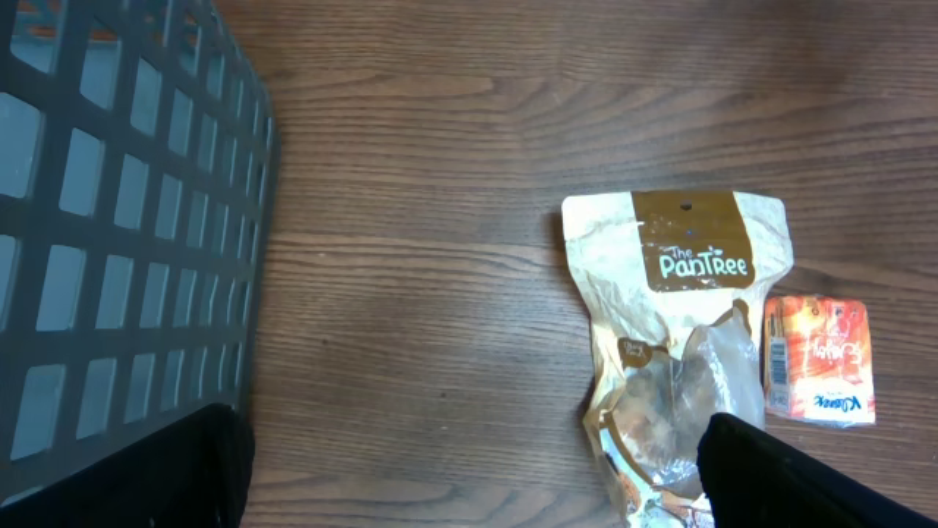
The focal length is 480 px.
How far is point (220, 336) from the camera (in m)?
0.265
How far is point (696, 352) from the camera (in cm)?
27.8
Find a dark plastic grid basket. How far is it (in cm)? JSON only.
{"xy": [141, 140], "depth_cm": 17.6}
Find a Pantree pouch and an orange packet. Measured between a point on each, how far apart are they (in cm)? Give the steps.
Pantree pouch: at (679, 255), depth ≈ 28.1 cm
Orange packet: at (818, 352), depth ≈ 29.0 cm
Difference in the image plane ≈ 10.8 cm
Depth difference = 29.0 - 28.1 = 0.9 cm
Total distance = sqrt(difference in the image plane^2 + depth difference^2) = sqrt(10.8^2 + 0.9^2) = 10.8 cm
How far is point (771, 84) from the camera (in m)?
0.341
